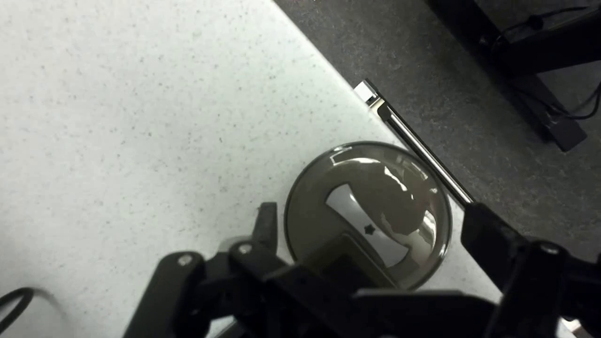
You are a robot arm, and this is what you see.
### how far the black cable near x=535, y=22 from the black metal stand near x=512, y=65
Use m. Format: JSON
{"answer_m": 0.183}

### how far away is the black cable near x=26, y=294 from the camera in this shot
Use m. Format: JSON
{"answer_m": 0.272}

